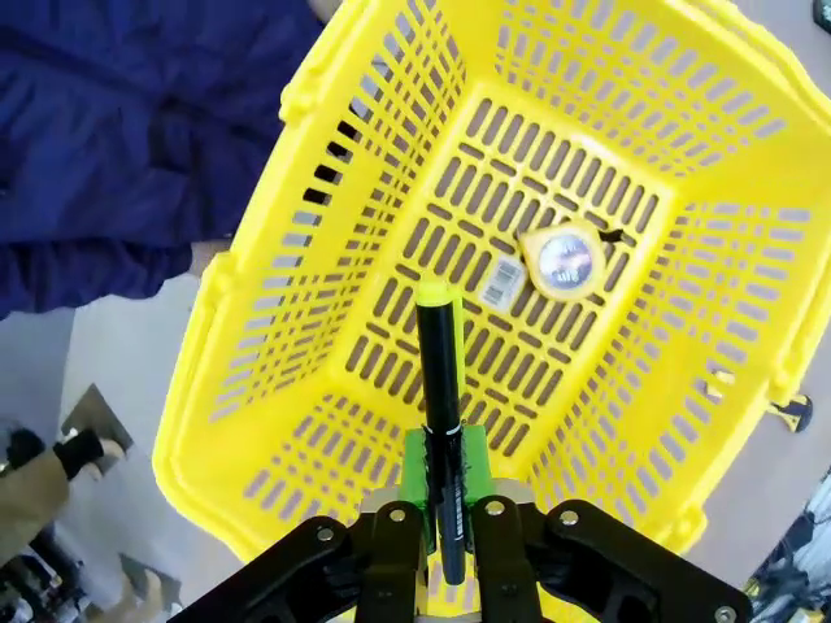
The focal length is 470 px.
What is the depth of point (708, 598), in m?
0.065
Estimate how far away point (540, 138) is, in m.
0.337
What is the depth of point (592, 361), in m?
0.355
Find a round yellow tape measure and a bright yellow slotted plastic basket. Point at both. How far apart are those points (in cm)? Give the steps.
Round yellow tape measure: pixel (564, 253), depth ≈ 32.9 cm
Bright yellow slotted plastic basket: pixel (455, 126), depth ≈ 34.3 cm
Difference in the image plane ≈ 12.7 cm
Depth difference = 34.3 - 32.9 = 1.4 cm
Total distance = √(difference in the image plane² + depth difference²) = √(12.7² + 1.4²) = 12.8 cm
